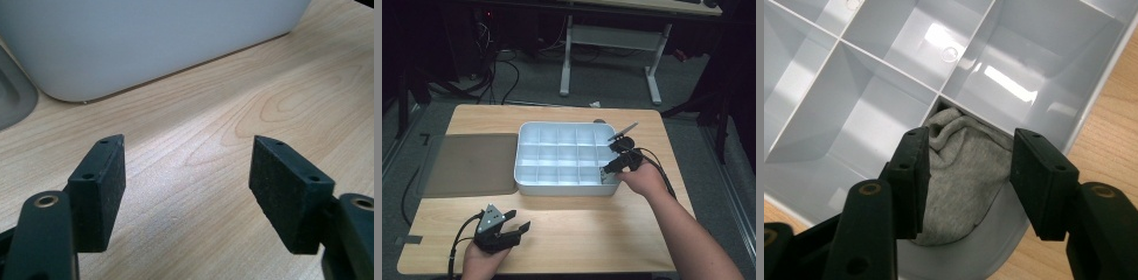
The depth of point <30, 171> is 12.5 centimetres.
The depth of point <97, 209> is 6.9 centimetres.
The depth of point <188, 195> is 13.8 centimetres.
